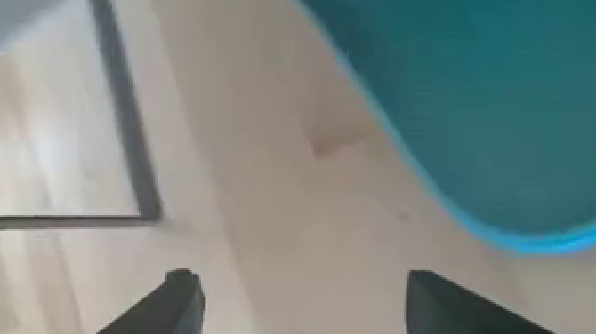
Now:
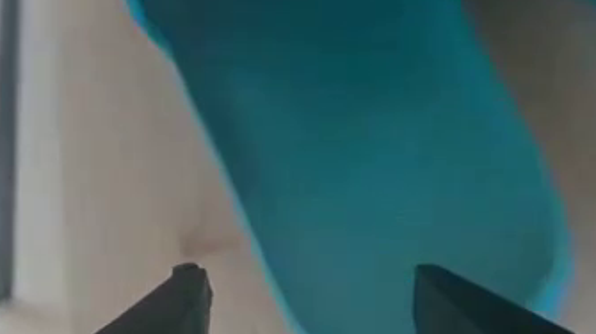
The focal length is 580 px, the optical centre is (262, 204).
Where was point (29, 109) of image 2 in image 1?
[132, 35]
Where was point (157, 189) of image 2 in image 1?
[276, 91]
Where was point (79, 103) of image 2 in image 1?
[178, 20]
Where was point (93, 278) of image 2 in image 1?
[234, 187]
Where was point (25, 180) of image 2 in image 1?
[147, 106]
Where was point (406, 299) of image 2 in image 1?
[556, 157]
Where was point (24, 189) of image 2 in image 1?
[148, 115]
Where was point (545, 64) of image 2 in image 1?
out of view
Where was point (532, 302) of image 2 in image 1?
out of view
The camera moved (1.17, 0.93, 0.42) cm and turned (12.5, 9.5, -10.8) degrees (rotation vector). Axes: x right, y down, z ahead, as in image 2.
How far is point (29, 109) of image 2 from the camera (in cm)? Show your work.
Same point in image 1: (132, 35)
Lens distortion: small
Without the rotation = (132, 35) rotated by (-12.5, -9.5, 10.8) degrees = (58, 131)
Shift in x = 58 − 29 = 29 px
Pixels from centre = 58 − 262 = -204 px
Depth = (focal length × move right − pixels from centre × move ahead) / shift = (580 × 1.17 − (-204) × 0.42) / 29 = (678.6 − (-85.68)) / 29 = 764.28 / 29 = 26.4 cm
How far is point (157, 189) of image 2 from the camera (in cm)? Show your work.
Same point in image 1: (276, 91)
Lens distortion: small
Without the rotation = (276, 91) rotated by (-12.5, -9.5, 10.8) degrees = (189, 214)
Shift in x = 189 − 157 = 32 px
Pixels from centre = 189 − 262 = -73 px
Depth = (focal length × move right − pixels from centre × move ahead) / shift = (580 × 1.17 − (-73) × 0.42) / 32 = (678.6 − (-30.66)) / 32 = 709.26 / 32 = 22.2 cm
